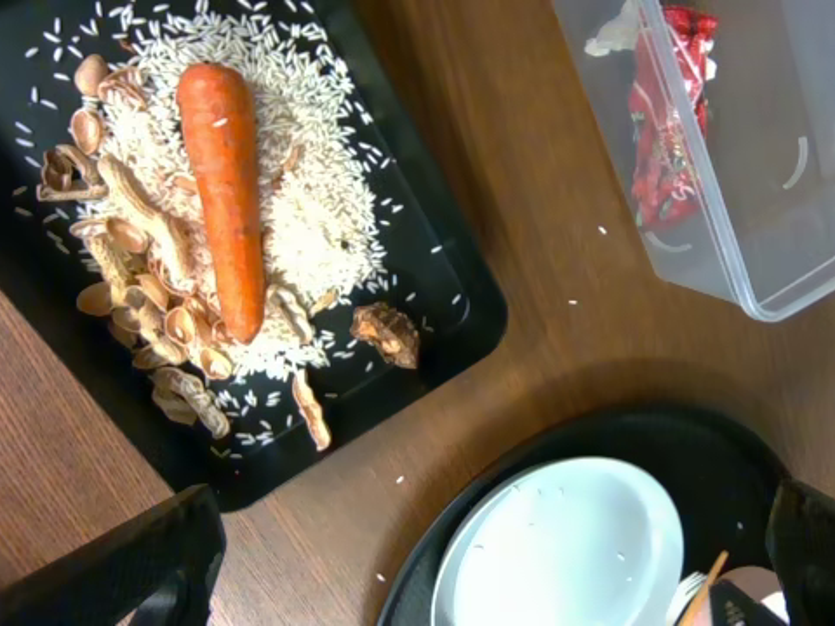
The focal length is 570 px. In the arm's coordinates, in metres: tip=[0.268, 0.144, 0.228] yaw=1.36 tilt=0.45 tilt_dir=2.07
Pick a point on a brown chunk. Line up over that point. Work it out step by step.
Brown chunk: pixel (385, 329)
Going straight down, the gripper lands at: (352, 307)
Gap right in the picture ≈ 0.016 m
Gap up in the picture ≈ -0.011 m
Picture right, in the arm's axes = (cos(yaw), sin(yaw)) = (cos(1.36), sin(1.36)) = (0.209, 0.978)
Picture up, in the arm's axes = (-sin(yaw), cos(yaw)) = (-0.978, 0.209)
Move = gap right · picture right + gap up · picture up = 0.016 · (0.209, 0.978) + (-0.011) · (-0.978, 0.209) = (0.014, 0.013) m
Goal = tip + move = (0.268, 0.144) + (0.014, 0.013) = (0.282, 0.157) m
Length of the move = √(0.014² + 0.013²) = 0.019 m
Already lined up (within 0.02 m)? 0.019 < 0.02, so yes
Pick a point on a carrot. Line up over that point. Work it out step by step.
Carrot: pixel (214, 94)
Going straight down, the gripper lands at: (352, 307)
Gap right in the picture ≈ -0.059 m
Gap up in the picture ≈ 0.103 m
Picture right, in the arm's axes = (cos(yaw), sin(yaw)) = (cos(1.36), sin(1.36)) = (0.209, 0.978)
Picture up, in the arm's axes = (-sin(yaw), cos(yaw)) = (-0.978, 0.209)
Move = gap right · picture right + gap up · picture up = -0.059 · (0.209, 0.978) + 0.103 · (-0.978, 0.209) = (-0.113, -0.036) m
Goal = tip + move = (0.268, 0.144) + (-0.113, -0.036) = (0.155, 0.108) m
Length of the move = √((-0.113)² + (-0.036)²) = 0.119 m
Already lined up (within 0.02 m)? 0.119 ≥ 0.02, so no
